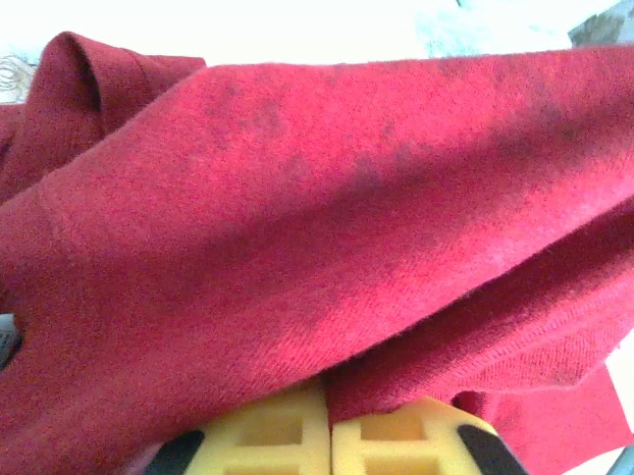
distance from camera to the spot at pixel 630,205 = 3.0 inches
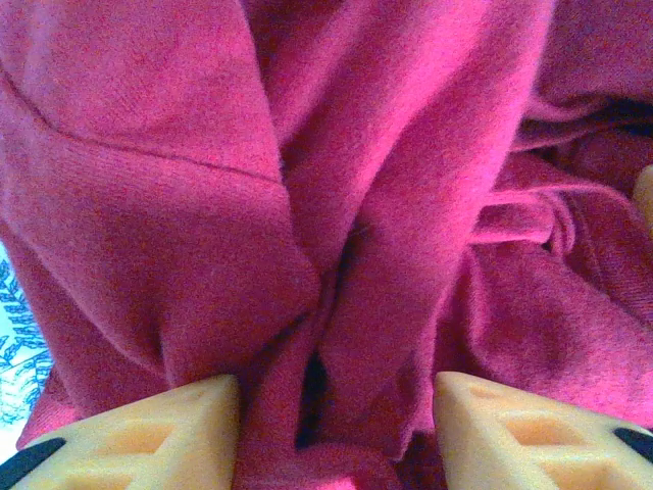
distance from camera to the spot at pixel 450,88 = 3.2 inches
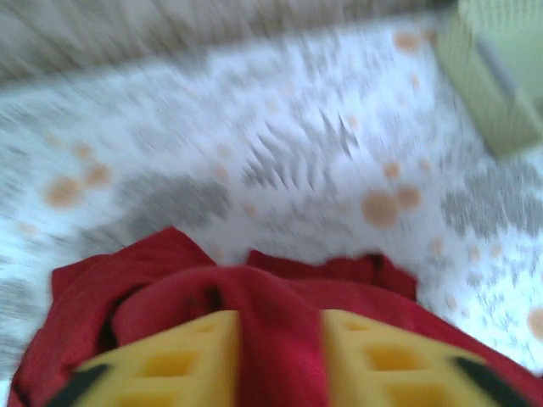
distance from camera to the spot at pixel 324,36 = 18.6 inches
